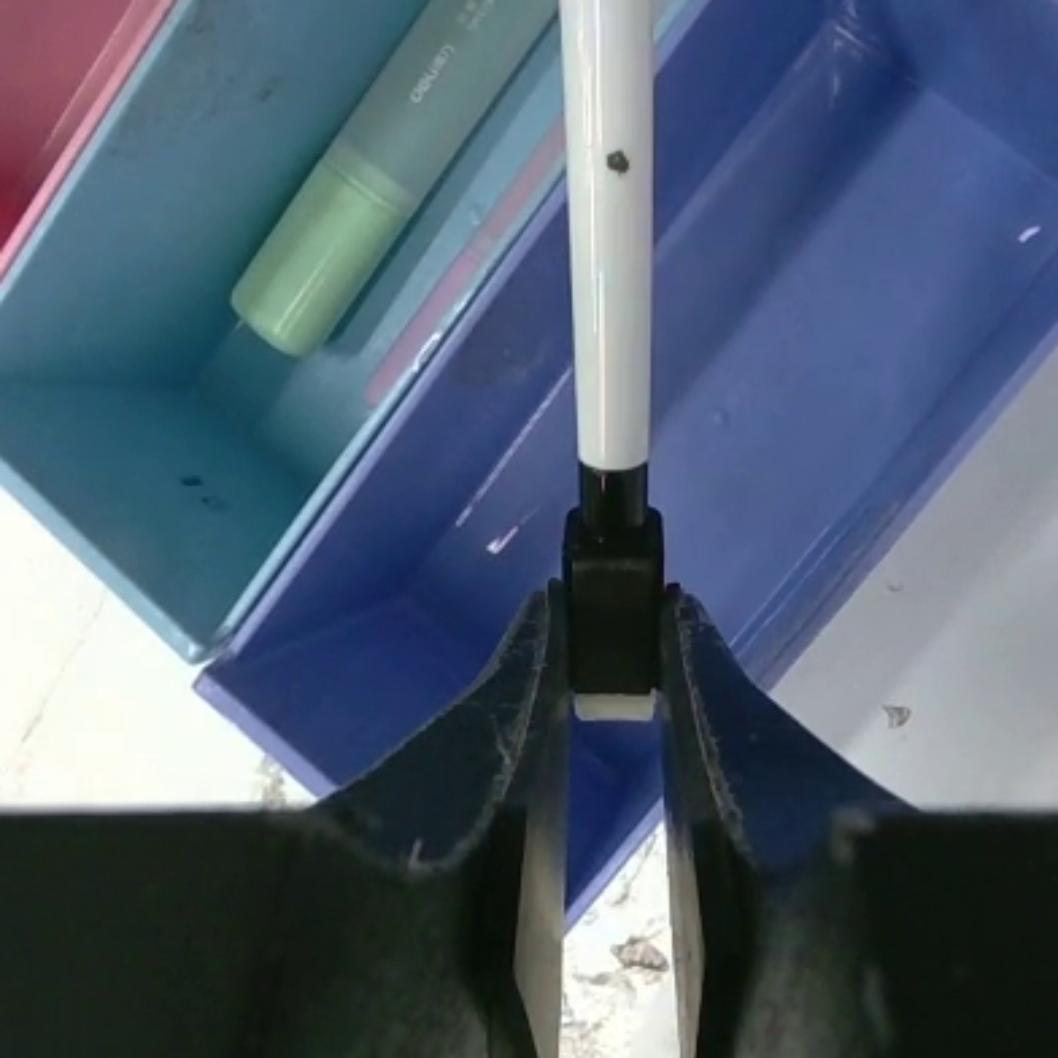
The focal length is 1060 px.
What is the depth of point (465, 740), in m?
0.09
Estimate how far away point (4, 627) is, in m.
0.28
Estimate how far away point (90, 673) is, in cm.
27.2
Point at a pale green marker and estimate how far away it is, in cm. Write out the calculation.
Location: (495, 1)
Endpoints: (377, 82), (463, 142)
Size in the image = √((463 − 377)² + (142 − 82)²) = 105 px
Real size ≈ 2.2 cm
Depth = focal length × real size / size in the image = 1060 × 2.2 / 105 = 22.2 cm
